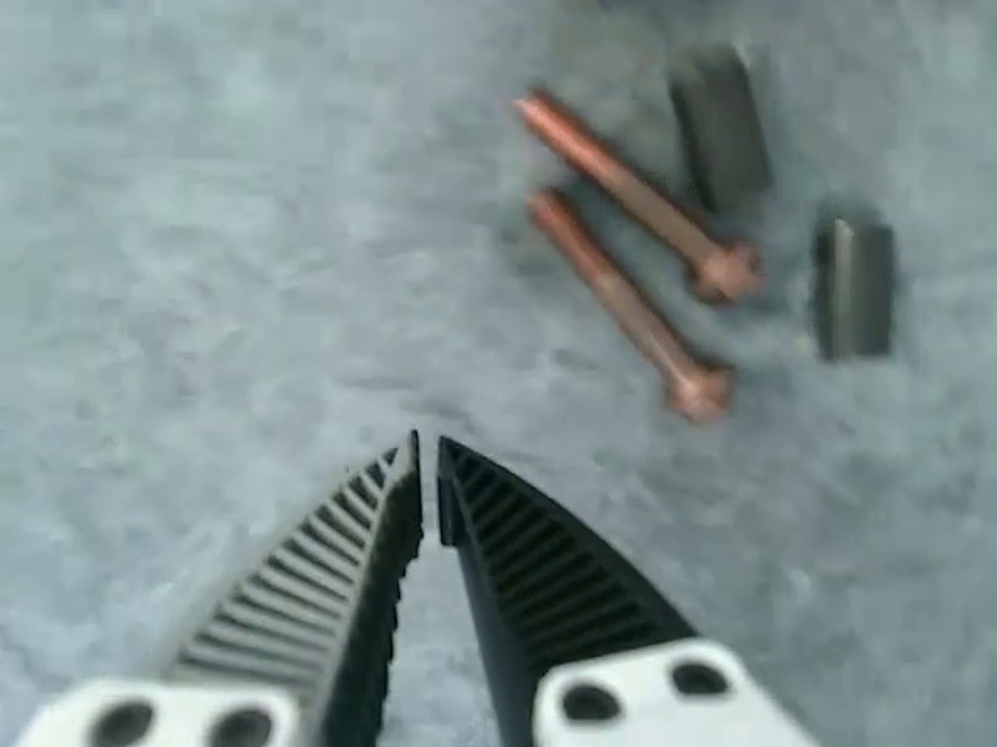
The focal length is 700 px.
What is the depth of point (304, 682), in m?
0.078
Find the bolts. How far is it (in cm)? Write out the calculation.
Location: (623, 304)
Opposite edges: (528, 206), (721, 409)
Span in the image = √((721 - 528)² + (409 - 206)²) = 280 px
Physical span ≈ 7.4 cm
Depth = focal length · physical span / span in the image = 700 · 7.4 / 280 = 18.5 cm
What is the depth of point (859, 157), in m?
0.183
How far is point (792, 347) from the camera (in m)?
0.190
